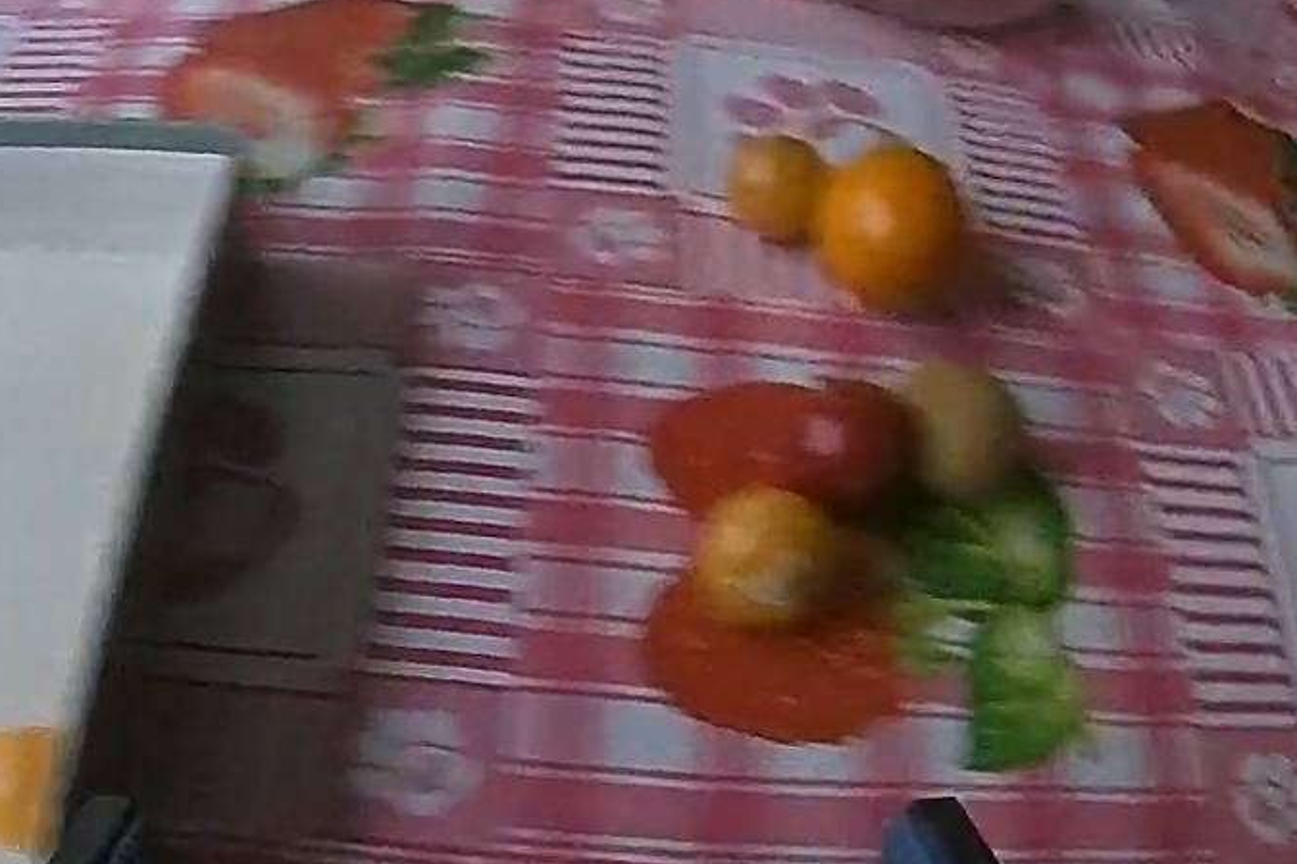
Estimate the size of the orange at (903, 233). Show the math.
Actual size: about 3.2 cm
Edges: (823, 183), (959, 268)
Size in the image = sqrt((959 - 823)^2 + (268 - 183)^2) = 160 px
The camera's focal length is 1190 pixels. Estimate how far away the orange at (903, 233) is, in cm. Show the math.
Distance = focal length * actual size / size in the image = 1190 * 3.2 / 160 = 23.8 cm
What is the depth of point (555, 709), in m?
0.189
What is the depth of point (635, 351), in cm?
23.2
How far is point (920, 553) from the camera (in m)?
0.208
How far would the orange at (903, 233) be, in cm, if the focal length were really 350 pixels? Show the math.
Distance = focal length * actual size / size in the image = 350 * 3.2 / 160 = 7.0 cm
